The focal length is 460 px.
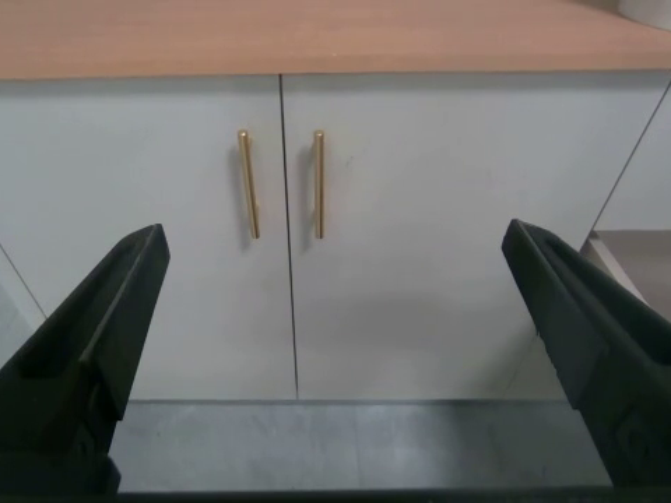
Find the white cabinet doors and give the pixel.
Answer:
[446,222]

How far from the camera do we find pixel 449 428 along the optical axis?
3.379ft

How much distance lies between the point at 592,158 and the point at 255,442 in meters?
0.841

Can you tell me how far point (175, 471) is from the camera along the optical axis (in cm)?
94.1

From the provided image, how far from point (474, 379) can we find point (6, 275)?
837 mm

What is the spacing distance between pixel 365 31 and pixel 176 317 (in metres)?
0.511

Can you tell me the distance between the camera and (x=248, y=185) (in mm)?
523

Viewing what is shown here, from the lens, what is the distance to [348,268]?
0.681 meters

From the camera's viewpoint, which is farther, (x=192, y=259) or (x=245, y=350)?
(x=245, y=350)

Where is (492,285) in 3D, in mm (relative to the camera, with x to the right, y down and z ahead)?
(241, 53, 721)

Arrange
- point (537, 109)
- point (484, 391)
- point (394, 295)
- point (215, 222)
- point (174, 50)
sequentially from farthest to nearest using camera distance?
point (484, 391) → point (394, 295) → point (215, 222) → point (537, 109) → point (174, 50)

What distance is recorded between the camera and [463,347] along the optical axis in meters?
0.832

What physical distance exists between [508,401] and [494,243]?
57.6 cm

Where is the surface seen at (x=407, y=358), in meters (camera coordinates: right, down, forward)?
(0.131, 0.198, 0.851)

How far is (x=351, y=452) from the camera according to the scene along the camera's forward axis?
0.989 metres

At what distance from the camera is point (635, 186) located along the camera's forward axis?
1.985 feet

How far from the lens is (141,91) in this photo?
0.472 m

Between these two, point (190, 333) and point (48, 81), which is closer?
point (48, 81)
